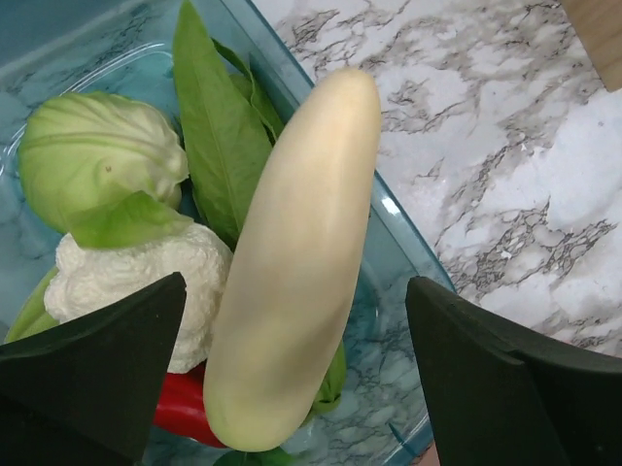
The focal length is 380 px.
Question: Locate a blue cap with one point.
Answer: I don't see a blue cap.

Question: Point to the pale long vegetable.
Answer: x=311, y=175

